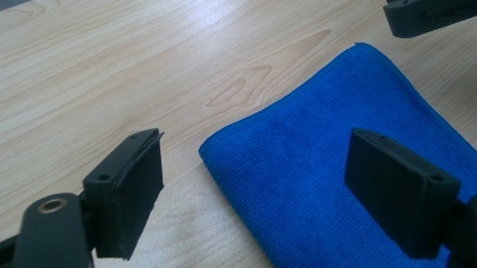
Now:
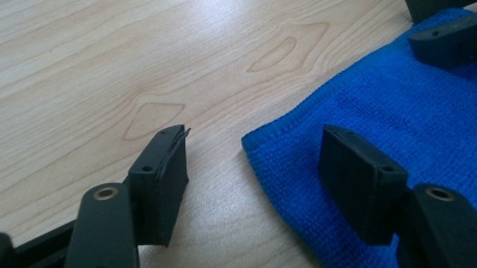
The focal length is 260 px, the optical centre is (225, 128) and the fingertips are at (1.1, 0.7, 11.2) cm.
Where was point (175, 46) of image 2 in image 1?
[155, 87]
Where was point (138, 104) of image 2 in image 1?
[127, 132]
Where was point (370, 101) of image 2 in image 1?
[291, 125]
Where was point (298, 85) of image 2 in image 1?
[243, 115]
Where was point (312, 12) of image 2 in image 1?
[260, 57]
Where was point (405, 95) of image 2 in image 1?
[315, 123]
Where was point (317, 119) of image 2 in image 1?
[255, 132]
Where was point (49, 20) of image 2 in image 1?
[62, 69]
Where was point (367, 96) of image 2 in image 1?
[290, 122]
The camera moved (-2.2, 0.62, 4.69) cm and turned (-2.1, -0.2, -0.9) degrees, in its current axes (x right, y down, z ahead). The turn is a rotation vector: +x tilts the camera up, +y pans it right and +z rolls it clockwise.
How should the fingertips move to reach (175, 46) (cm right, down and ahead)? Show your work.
Same point in image 1: (155, 87)
Lens distortion: small
With the camera's turn undone = (155, 87) rotated by (2.1, 0.2, 0.9) degrees = (156, 76)
Parallax in y = 76 - 46 = 30 px
Pixels from centre = 76 - 128 = -52 px
Depth = (focal length * move down - pixels from centre * move ahead) / parallax = (260 * 0.62 - (-52) * 4.69) / 30 = (161.2 - (-243.88)) / 30 = 405.08 / 30 = 13.5 cm
Right of the camera = (x - centre x) * depth / focal length = (175 - 225) * 13.5 / 260 = -2.6 cm
Down from the camera = (y - centre y) * depth / focal length = (46 - 128) * 13.5 / 260 = -4.3 cm
Offset = (right, down, depth) - fingertips = (-2.6, -4.3, 13.5) - (1.1, 0.7, 11.2) = (-3.7, -5.0, 2.3) cm
Would the fingertips close on that exact spot? no
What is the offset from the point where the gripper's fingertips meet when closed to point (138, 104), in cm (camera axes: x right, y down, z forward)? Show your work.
Same point in image 1: (127, 132)
Lens distortion: small
With the camera's turn undone = (127, 132) rotated by (2.1, 0.2, 0.9) degrees = (128, 121)
Parallax in y = 121 - 104 = 17 px
Pixels from centre = 121 - 128 = -7 px
Depth = (focal length * move down - pixels from centre * move ahead) / parallax = (260 * 0.62 - (-7) * 4.69) / 17 = (161.2 - (-32.83)) / 17 = 194.03 / 17 = 11.4 cm
Right of the camera = (x - centre x) * depth / focal length = (138 - 225) * 11.4 / 260 = -3.8 cm
Down from the camera = (y - centre y) * depth / focal length = (104 - 128) * 11.4 / 260 = -1.1 cm
Offset = (right, down, depth) - fingertips = (-3.8, -1.1, 11.4) - (1.1, 0.7, 11.2) = (-4.9, -1.8, 0.2) cm
Would the fingertips close on that exact spot? maybe
